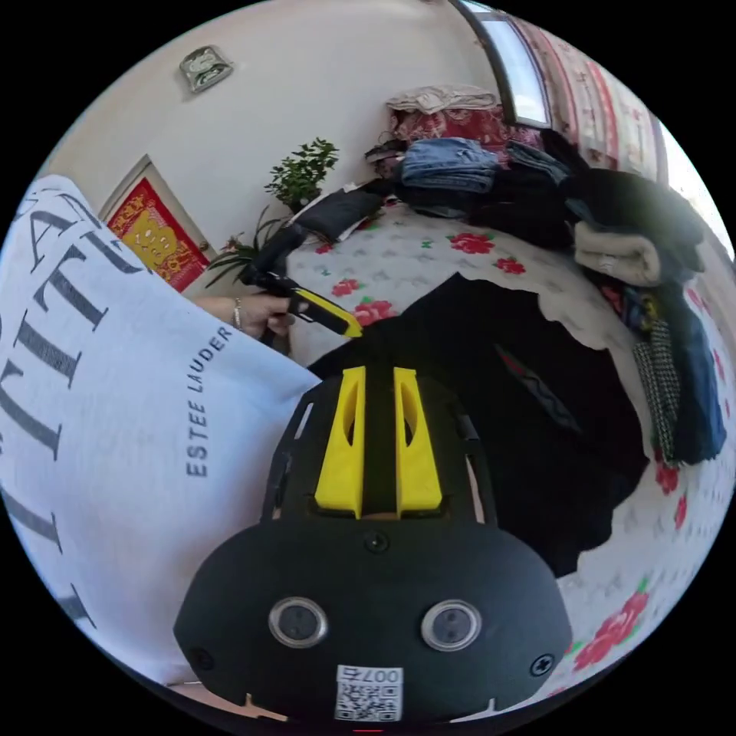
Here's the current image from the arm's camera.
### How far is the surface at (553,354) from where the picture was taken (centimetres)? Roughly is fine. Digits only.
30

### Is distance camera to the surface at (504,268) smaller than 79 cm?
Yes

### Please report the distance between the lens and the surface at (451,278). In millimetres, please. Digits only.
436

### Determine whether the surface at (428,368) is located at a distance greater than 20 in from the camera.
No

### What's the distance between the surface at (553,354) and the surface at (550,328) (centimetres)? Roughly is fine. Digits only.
6

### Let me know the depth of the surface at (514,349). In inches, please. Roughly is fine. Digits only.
13

